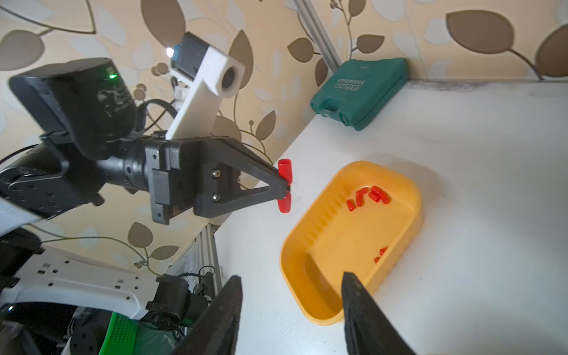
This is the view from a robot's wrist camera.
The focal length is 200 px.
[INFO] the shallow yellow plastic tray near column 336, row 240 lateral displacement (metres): right: 0.09
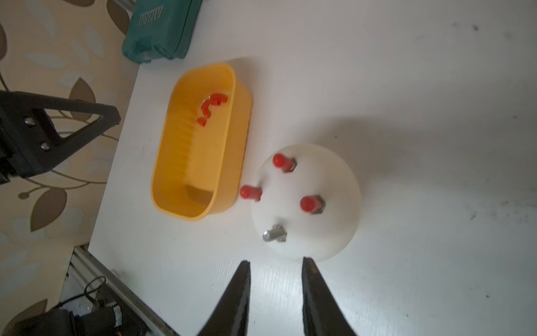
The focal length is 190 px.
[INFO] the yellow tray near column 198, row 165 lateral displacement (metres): left: 0.16
